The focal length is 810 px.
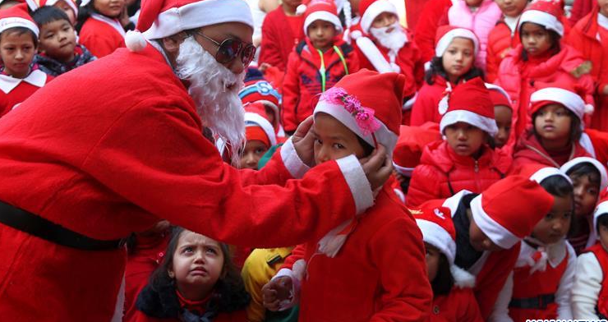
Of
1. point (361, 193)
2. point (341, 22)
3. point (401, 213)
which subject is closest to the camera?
point (361, 193)

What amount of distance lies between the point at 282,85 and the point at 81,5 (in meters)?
1.75

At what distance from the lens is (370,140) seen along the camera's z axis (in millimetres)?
2722

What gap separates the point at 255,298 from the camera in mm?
3763

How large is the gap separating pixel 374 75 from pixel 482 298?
69.9 inches

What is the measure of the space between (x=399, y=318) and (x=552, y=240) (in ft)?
6.85

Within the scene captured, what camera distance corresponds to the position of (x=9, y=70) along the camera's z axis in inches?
202

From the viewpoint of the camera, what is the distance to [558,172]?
15.1 feet

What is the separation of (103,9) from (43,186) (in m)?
4.33

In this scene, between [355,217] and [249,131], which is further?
[249,131]

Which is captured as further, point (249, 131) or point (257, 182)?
point (249, 131)

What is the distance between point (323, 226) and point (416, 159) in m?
2.95

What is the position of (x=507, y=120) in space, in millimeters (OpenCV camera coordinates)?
(1397, -280, 5592)

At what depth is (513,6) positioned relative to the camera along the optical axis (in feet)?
21.5

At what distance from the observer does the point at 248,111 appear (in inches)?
209

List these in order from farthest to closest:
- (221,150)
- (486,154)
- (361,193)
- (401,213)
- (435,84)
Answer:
(435,84)
(486,154)
(221,150)
(401,213)
(361,193)

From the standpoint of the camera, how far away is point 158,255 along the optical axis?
410 centimetres

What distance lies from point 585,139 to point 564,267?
1.20 m

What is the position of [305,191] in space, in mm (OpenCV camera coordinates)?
(3, 89, 2346)

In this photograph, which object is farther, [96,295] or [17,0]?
[17,0]

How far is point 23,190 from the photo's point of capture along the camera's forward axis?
225cm

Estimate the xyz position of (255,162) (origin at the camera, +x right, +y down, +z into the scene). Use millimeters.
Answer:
(-292, 7, 4831)

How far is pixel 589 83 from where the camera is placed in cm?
572
